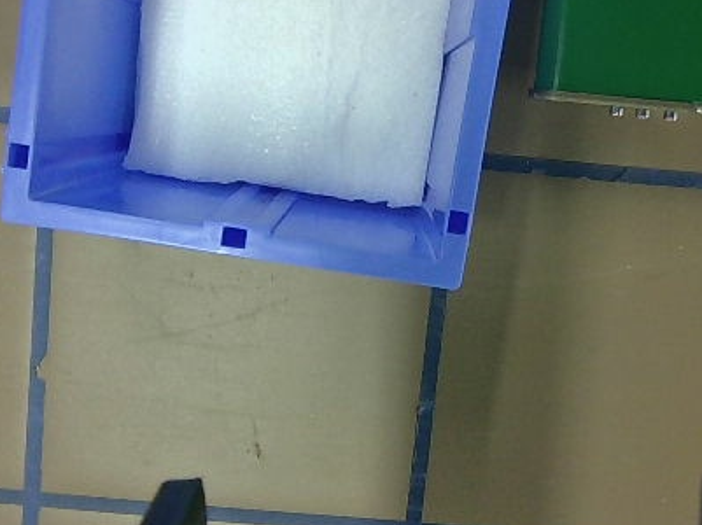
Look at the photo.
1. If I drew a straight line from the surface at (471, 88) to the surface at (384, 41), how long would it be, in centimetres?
Roughly 10.8 cm in a straight line.
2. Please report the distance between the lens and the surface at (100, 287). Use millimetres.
Depth: 493 mm.
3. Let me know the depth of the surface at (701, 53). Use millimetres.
About 394 mm.
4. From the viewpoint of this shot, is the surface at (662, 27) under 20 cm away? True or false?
False
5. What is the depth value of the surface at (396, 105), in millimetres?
Depth: 439 mm.
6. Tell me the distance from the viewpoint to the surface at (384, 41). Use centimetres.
That's 43.2 cm.
